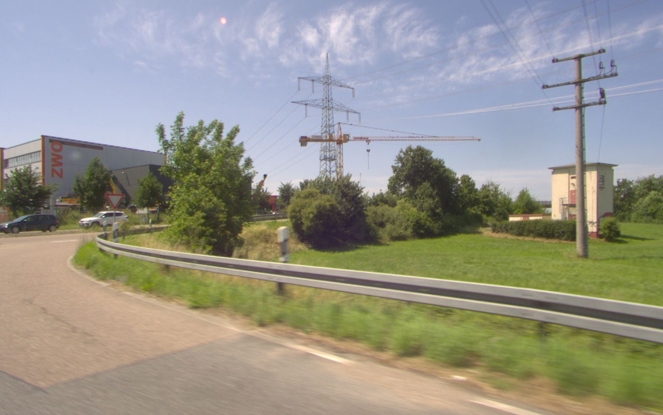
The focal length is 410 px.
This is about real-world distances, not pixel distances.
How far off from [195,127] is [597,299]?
23.6 meters

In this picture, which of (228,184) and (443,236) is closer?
(228,184)

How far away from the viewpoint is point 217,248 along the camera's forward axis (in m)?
24.0

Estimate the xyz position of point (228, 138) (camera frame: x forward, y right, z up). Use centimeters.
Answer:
(2504, -626, 400)

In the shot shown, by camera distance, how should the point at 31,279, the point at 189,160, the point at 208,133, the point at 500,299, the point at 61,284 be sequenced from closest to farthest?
the point at 61,284, the point at 31,279, the point at 500,299, the point at 189,160, the point at 208,133

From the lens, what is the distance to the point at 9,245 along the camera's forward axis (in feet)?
71.9

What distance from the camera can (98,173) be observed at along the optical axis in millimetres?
52273

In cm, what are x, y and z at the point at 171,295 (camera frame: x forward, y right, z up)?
(772, -301, -160)

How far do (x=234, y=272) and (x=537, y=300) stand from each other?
11918 millimetres

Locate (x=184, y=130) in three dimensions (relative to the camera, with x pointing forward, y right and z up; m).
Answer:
(26.45, -9.45, 4.69)

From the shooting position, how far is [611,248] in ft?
151

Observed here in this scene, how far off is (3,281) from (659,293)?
71.9ft

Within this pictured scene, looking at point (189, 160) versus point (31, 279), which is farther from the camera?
point (189, 160)

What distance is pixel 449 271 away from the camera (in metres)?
23.3

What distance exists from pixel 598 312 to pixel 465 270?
11.4 m

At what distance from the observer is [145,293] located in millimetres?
8319

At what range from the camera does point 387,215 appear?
60987 millimetres

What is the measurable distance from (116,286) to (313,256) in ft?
94.2

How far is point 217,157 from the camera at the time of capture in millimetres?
25087

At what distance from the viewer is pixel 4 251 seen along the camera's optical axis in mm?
18353

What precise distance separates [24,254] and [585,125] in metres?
39.9

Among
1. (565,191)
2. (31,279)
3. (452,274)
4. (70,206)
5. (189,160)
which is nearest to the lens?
(31,279)
